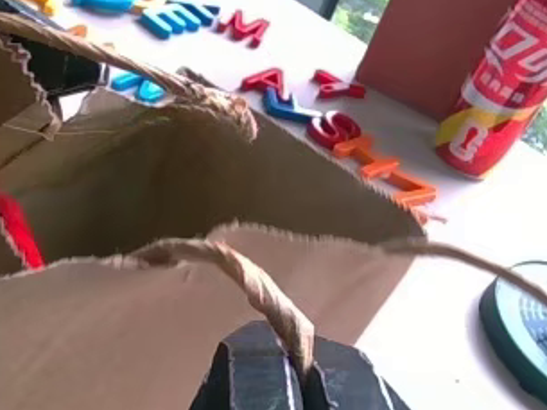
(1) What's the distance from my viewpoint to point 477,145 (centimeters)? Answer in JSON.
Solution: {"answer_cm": 51.4}
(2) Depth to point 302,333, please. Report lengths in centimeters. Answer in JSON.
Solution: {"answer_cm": 8.5}
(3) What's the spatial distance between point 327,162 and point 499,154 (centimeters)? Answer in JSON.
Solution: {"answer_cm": 34.7}
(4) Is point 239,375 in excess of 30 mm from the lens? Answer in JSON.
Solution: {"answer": true}
